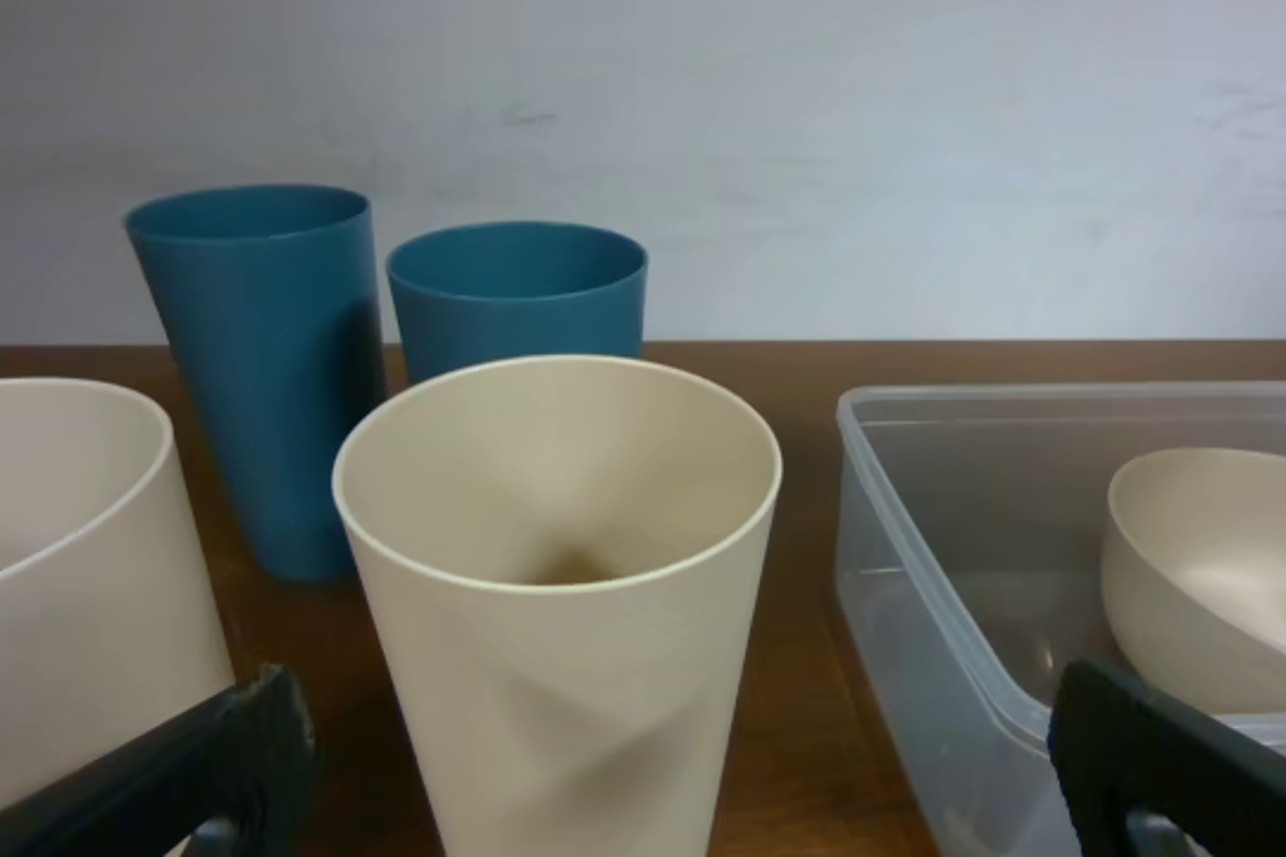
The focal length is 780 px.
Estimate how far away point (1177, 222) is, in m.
0.653
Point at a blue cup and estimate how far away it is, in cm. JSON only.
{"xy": [256, 253], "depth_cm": 27.9}
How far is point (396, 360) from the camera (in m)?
0.585
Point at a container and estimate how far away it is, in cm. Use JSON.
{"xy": [982, 465], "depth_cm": 35.9}
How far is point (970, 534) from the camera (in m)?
0.377
